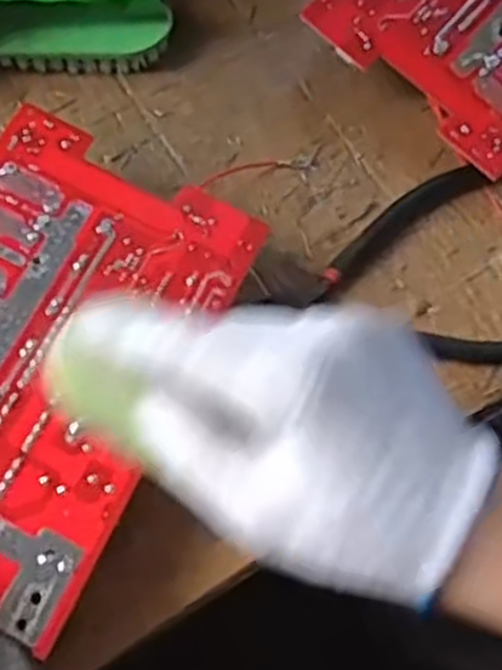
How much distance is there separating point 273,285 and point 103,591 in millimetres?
157

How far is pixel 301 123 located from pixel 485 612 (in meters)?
0.26

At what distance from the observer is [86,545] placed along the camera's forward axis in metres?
0.35

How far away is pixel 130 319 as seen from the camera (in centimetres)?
30.3

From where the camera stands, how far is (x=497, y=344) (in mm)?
426

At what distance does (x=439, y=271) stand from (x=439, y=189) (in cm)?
4.4

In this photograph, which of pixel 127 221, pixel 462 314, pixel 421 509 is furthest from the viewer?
pixel 462 314

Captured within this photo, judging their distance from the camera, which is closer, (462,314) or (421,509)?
(421,509)

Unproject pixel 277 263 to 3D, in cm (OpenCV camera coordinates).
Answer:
(1.3, -3.5, 43.5)

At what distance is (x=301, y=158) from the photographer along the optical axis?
45.8 cm

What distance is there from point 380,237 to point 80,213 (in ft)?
0.49

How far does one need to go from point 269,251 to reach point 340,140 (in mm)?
77

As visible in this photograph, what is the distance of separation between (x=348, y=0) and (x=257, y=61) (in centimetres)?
6.0

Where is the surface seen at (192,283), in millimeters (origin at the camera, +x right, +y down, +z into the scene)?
(-26, -23, 386)

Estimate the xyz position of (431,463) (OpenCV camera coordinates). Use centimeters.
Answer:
(5.7, 4.0, 29.5)

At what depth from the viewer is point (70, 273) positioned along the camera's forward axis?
0.38 metres

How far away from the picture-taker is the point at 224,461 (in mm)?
296

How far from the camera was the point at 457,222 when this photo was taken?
0.45 m

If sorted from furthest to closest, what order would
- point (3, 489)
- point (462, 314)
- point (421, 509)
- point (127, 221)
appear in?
point (462, 314)
point (127, 221)
point (3, 489)
point (421, 509)

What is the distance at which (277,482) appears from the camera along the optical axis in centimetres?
28.9

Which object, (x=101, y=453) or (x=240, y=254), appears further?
(x=240, y=254)

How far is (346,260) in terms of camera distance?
0.44 m
